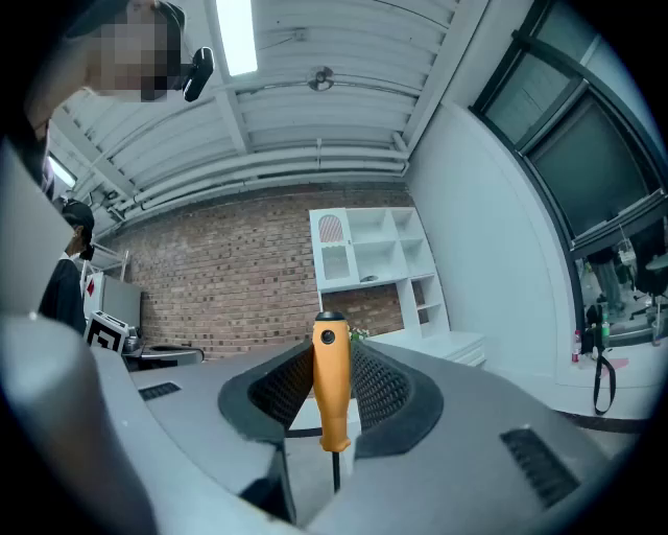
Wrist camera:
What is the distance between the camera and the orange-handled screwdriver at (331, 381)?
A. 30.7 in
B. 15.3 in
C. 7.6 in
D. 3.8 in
D
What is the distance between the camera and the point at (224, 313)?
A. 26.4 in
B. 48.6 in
B
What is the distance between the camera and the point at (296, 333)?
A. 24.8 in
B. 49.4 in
B
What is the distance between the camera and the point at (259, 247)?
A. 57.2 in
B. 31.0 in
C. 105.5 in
A
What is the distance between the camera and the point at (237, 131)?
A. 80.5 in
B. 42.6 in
B
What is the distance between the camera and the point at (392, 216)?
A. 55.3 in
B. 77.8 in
A
